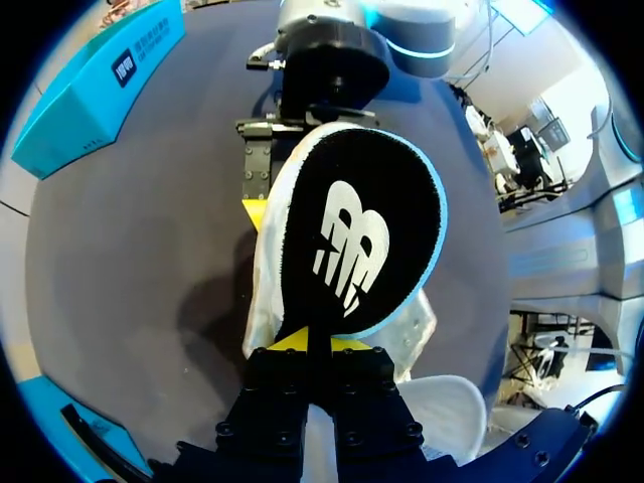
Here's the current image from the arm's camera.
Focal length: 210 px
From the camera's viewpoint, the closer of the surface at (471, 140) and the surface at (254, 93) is the surface at (254, 93).
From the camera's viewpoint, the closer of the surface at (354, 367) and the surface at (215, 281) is the surface at (354, 367).
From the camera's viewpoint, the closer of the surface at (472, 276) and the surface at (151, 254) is the surface at (151, 254).
